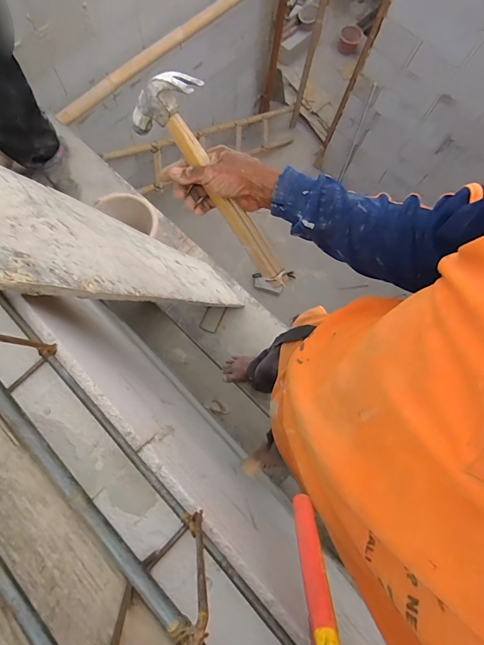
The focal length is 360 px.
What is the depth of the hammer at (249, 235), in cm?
46.4
